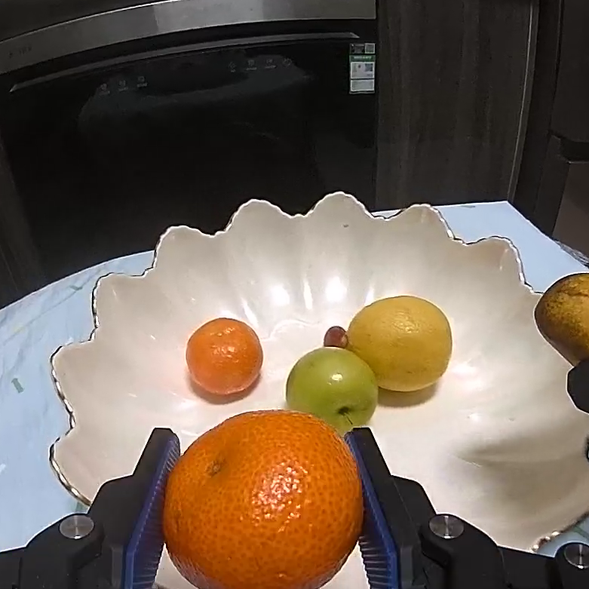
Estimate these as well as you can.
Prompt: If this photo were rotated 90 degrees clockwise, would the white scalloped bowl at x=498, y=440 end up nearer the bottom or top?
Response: bottom

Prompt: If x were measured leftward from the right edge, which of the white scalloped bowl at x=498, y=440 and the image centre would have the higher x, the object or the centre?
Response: the centre

